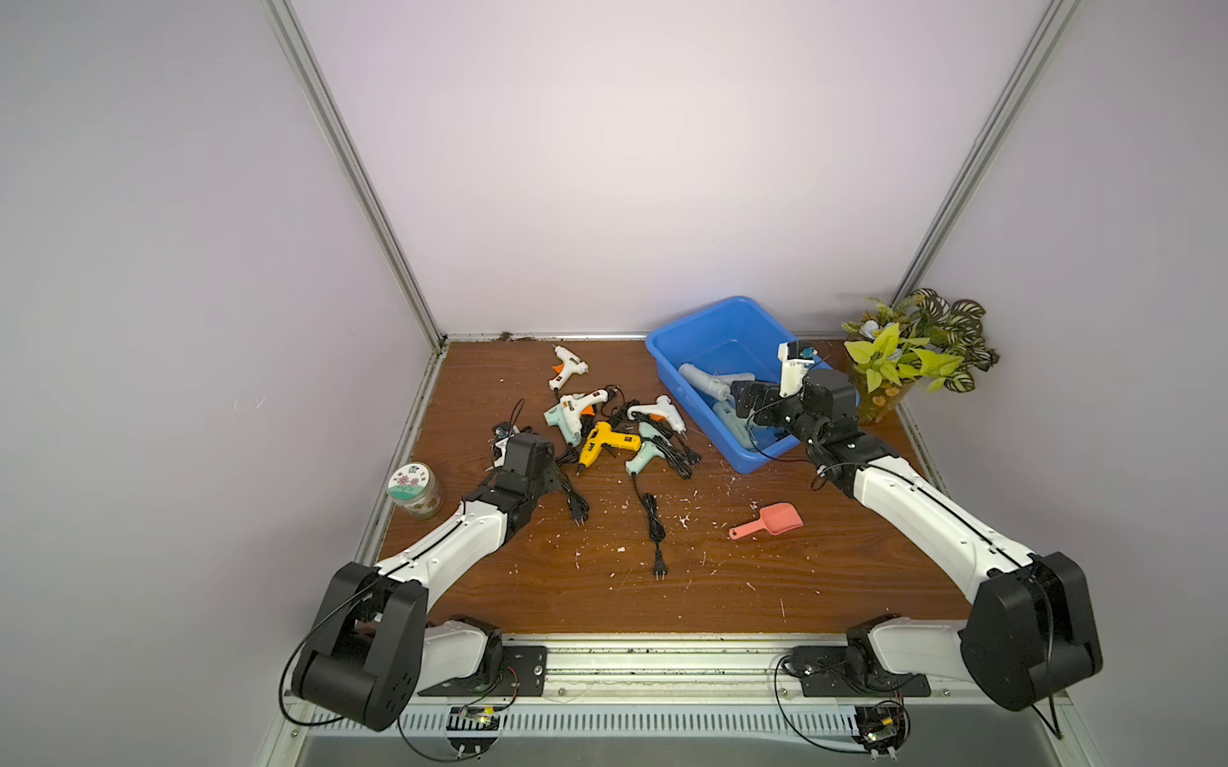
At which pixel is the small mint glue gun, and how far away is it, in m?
(650, 449), 0.993 m
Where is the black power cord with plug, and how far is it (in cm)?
(657, 530), 89.7 cm
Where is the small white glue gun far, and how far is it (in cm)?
(571, 364), 117.4 cm
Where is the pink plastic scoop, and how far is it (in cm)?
(783, 516), 91.2 cm
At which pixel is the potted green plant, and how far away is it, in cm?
(886, 347), 87.2 cm
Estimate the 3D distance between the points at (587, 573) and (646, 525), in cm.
14.3
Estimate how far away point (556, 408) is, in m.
1.072
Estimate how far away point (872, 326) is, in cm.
92.1
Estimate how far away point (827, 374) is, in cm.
65.4
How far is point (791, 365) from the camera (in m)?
0.748
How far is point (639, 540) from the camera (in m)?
0.895
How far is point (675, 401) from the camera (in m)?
1.094
